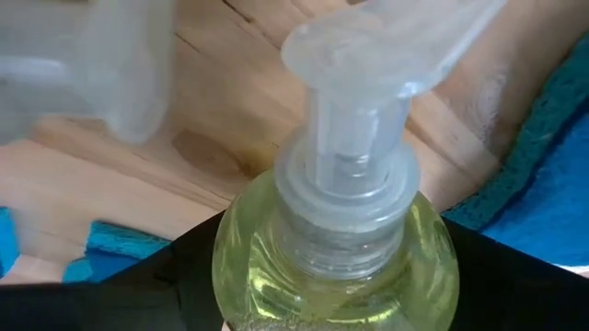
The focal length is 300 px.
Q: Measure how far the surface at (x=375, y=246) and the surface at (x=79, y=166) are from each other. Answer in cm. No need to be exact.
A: 11
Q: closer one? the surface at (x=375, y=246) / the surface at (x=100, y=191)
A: surface at (x=375, y=246)
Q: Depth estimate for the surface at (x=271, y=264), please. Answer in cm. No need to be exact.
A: 7
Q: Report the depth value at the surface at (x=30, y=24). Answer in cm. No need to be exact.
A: 6
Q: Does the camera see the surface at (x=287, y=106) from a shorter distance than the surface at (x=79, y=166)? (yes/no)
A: yes
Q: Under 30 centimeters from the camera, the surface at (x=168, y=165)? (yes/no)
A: yes
